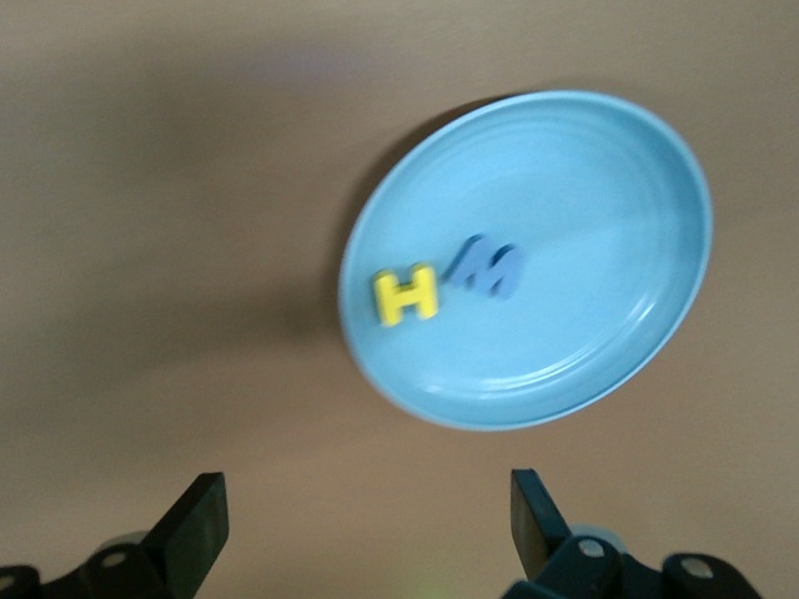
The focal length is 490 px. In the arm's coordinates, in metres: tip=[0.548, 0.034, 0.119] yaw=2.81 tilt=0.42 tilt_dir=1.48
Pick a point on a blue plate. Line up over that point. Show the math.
Blue plate: pixel (578, 181)
Where the gripper would land: (357, 318)
Error right in the picture ≈ 0.117 m
Error up in the picture ≈ 0.063 m
Picture right, in the arm's axes = (cos(yaw), sin(yaw)) = (cos(2.81), sin(2.81)) = (-0.946, 0.326)
Picture up, in the arm's axes = (-sin(yaw), cos(yaw)) = (-0.326, -0.946)
Move = error right × picture right + error up × picture up = 0.117 × (-0.946, 0.326) + 0.063 × (-0.326, -0.946) = (-0.131, -0.021) m
New position = tip + move = (0.548, 0.034) + (-0.131, -0.021) = (0.417, 0.013) m
Length of the move = √((-0.131)² + (-0.021)²) = 0.133 m
Lined up already (within 0.02 m)? 0.133 ≥ 0.02, so no
